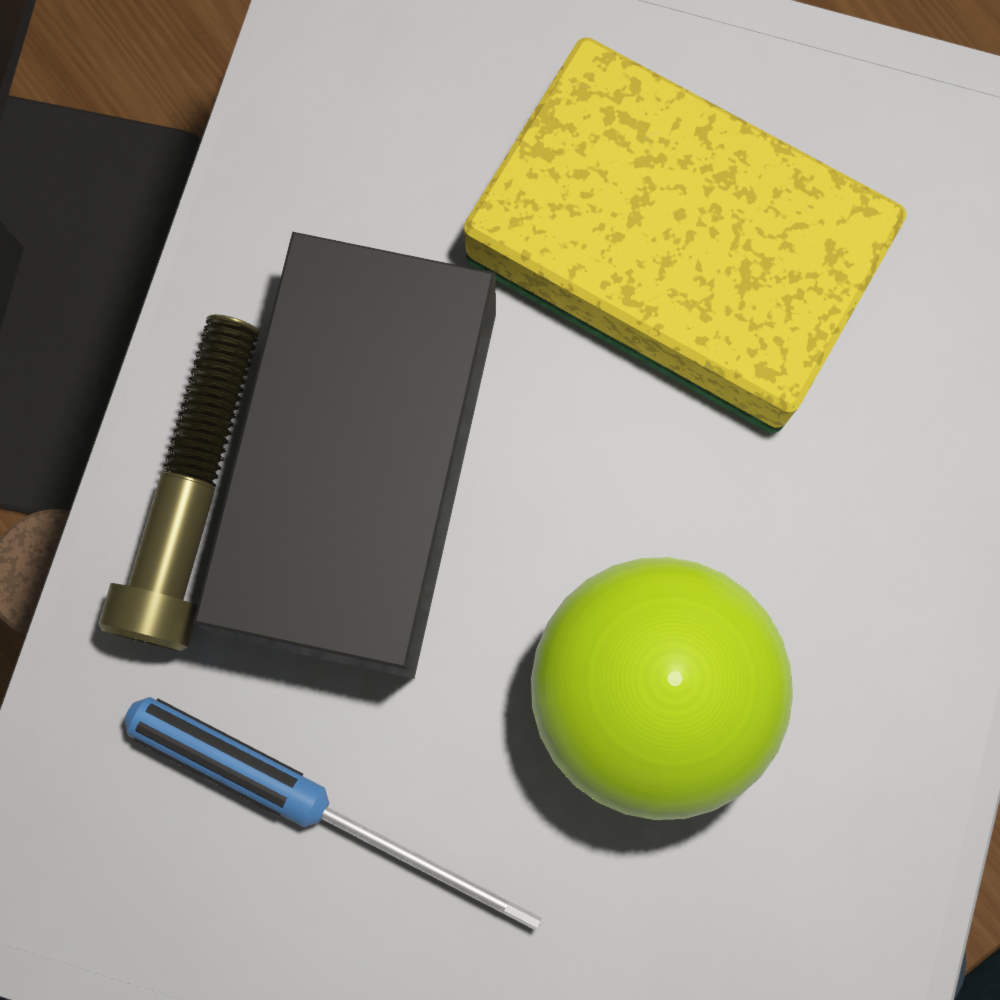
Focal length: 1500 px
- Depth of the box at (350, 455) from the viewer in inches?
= 15.4
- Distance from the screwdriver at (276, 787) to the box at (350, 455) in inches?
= 3.6
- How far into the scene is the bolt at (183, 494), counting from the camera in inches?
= 16.1
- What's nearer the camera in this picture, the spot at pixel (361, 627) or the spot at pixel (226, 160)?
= spot at pixel (361, 627)
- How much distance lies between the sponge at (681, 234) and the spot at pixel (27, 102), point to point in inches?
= 20.5
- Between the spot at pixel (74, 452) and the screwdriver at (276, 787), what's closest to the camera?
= screwdriver at (276, 787)
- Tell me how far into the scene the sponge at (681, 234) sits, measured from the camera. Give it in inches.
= 16.2
